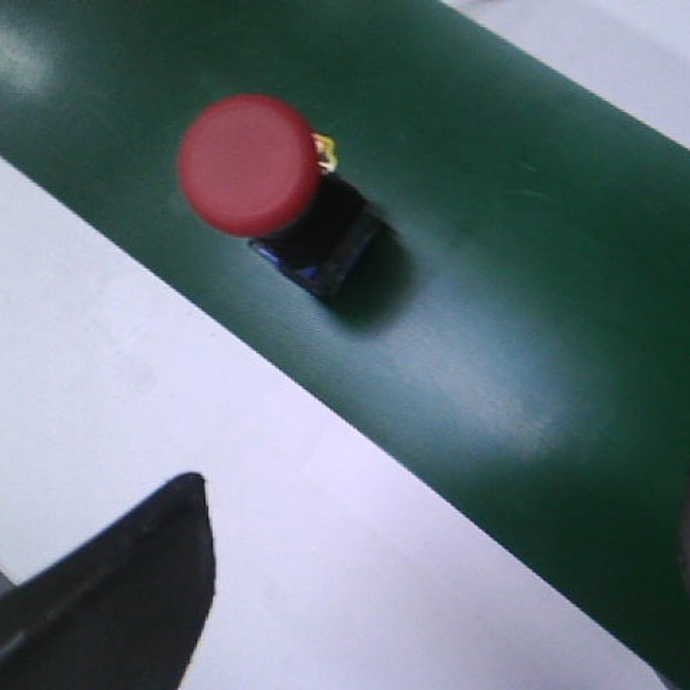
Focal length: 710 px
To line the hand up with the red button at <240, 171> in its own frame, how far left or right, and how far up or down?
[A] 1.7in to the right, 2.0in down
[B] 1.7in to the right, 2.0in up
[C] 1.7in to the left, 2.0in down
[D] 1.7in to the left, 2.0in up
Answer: D
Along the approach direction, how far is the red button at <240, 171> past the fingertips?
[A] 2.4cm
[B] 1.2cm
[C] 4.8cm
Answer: C
